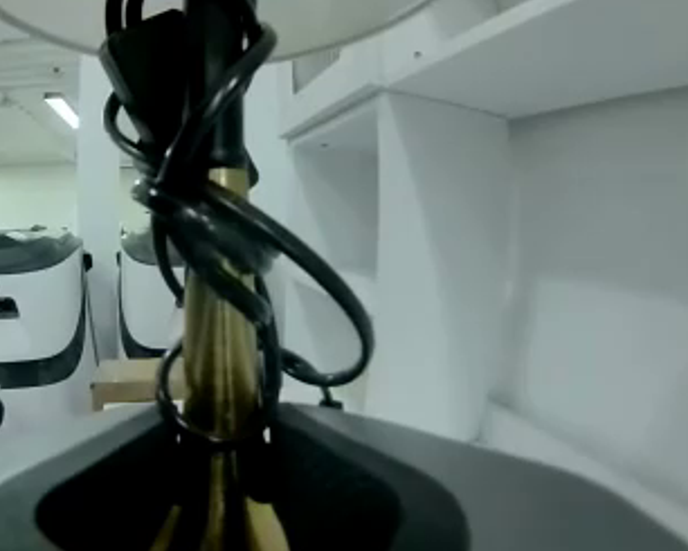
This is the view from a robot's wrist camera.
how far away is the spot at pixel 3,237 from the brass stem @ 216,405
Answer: That's roughly 116.8 centimetres.
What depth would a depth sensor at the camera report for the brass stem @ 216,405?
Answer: Depth: 9.1 centimetres.
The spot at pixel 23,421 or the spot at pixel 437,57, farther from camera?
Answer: The spot at pixel 23,421, by depth.
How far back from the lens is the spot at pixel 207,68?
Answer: Depth: 7.6 centimetres.
